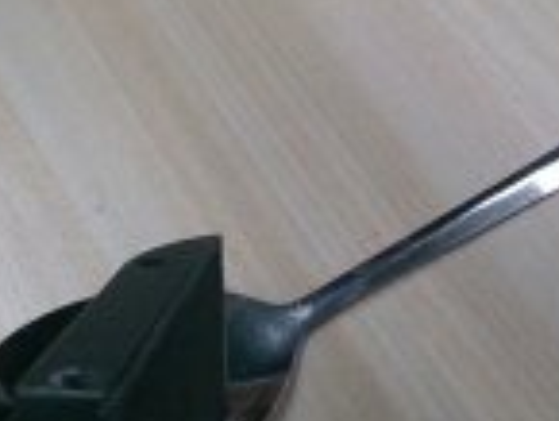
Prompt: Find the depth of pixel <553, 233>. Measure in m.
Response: Approx. 0.151 m

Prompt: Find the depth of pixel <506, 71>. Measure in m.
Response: Approx. 0.165 m

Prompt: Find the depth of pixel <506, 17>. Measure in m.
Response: Approx. 0.170 m

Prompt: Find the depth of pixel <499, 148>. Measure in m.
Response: Approx. 0.158 m

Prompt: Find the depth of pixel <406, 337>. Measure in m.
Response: Approx. 0.146 m

